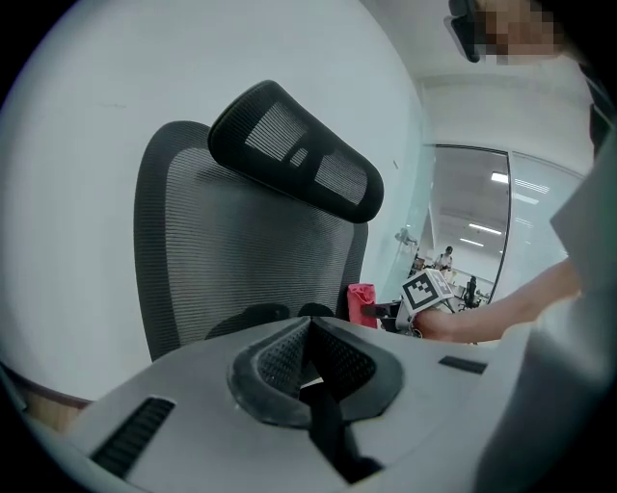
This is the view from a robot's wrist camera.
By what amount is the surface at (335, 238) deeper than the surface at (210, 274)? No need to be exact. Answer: roughly 17cm
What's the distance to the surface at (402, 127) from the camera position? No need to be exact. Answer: roughly 71cm
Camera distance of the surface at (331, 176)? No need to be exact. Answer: roughly 27cm
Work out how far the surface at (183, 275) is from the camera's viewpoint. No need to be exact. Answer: roughly 16cm
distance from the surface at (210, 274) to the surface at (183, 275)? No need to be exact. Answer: roughly 4cm
